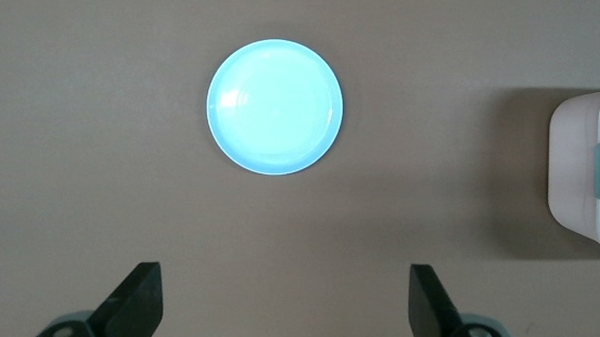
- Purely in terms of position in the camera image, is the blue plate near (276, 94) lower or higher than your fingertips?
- In the camera image, the blue plate near (276, 94) appears higher than the fingertips.
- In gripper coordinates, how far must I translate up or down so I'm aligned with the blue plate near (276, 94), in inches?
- It's 2.9 in up.
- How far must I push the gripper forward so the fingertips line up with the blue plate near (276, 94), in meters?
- Roughly 0.430 m.
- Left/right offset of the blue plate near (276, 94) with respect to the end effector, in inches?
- 1.6 in left, roughly.
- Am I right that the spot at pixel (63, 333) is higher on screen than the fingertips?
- No.
